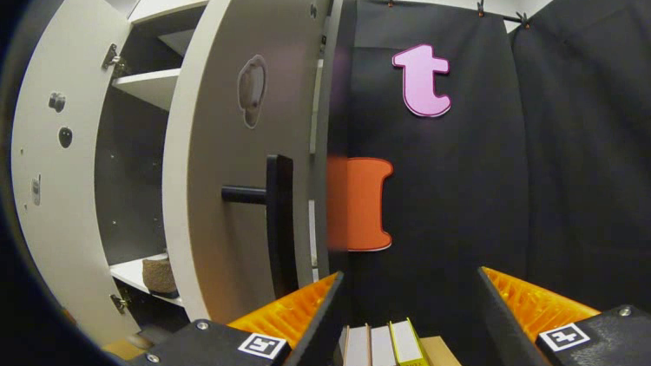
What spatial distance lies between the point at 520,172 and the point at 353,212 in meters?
0.566

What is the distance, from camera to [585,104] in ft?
1.687

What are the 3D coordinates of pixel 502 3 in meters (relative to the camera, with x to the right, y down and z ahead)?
(1.113, -1.369, 1.207)

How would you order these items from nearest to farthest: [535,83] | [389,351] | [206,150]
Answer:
[206,150] → [389,351] → [535,83]

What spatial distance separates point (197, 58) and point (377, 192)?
0.739m

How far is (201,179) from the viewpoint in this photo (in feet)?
0.434

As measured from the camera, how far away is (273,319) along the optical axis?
11.0 cm

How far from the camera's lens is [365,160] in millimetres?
822

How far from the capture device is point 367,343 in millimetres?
463

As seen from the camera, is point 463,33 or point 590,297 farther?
point 463,33

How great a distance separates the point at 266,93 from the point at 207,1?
0.421m

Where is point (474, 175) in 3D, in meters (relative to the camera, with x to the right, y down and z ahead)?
(0.456, -0.016, 0.771)

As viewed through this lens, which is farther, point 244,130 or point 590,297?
point 590,297

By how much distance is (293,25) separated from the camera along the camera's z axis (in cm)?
25.0

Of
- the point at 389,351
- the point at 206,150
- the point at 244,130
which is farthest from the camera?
the point at 389,351

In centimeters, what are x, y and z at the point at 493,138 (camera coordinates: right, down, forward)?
(53.8, -15.5, 76.6)

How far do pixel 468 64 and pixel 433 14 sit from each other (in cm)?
29.9

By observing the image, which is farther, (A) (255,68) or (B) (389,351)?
(B) (389,351)

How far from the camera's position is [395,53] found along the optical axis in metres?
0.832

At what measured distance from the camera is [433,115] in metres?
0.792

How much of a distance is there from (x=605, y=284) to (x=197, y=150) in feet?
3.053

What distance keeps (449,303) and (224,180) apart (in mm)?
874

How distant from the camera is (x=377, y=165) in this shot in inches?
32.24
